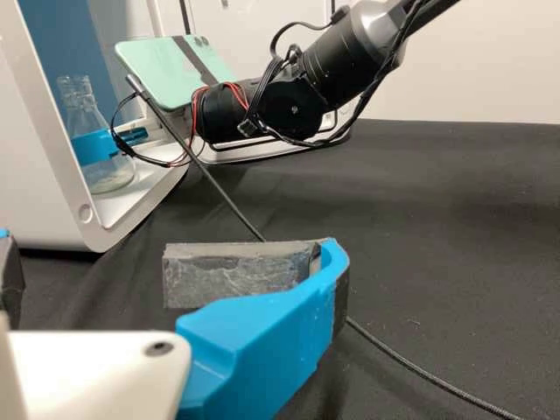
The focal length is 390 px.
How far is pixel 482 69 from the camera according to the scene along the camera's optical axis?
0.615m

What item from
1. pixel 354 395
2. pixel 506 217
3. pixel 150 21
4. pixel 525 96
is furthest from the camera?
pixel 525 96

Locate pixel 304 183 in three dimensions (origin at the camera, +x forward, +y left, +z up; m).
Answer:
(0.537, -0.037, 0.039)

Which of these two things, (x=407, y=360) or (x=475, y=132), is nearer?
(x=407, y=360)

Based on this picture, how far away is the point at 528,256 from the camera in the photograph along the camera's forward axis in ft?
1.207

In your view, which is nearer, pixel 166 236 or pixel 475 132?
pixel 166 236

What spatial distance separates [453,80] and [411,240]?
0.364 m

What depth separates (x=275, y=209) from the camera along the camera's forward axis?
18.98 inches

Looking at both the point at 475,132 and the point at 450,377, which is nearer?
the point at 450,377

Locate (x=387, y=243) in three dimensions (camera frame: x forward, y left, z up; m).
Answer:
(0.404, -0.112, -0.033)

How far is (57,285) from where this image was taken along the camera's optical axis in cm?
39.0

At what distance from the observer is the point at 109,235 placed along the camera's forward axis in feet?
1.414

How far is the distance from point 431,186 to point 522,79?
26.4cm

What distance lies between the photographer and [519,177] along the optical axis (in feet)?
1.641

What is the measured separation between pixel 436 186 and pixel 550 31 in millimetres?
295

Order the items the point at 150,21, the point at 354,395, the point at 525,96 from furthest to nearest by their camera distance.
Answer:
the point at 525,96 > the point at 150,21 > the point at 354,395

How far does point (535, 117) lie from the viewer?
0.619m

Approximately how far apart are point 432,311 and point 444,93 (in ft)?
1.498

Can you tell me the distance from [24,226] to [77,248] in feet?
0.178

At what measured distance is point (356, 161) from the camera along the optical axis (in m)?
0.584

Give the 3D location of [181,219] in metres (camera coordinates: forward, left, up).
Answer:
(0.483, 0.119, -0.009)

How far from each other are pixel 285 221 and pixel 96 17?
13.82 inches

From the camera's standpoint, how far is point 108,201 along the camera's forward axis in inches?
19.04
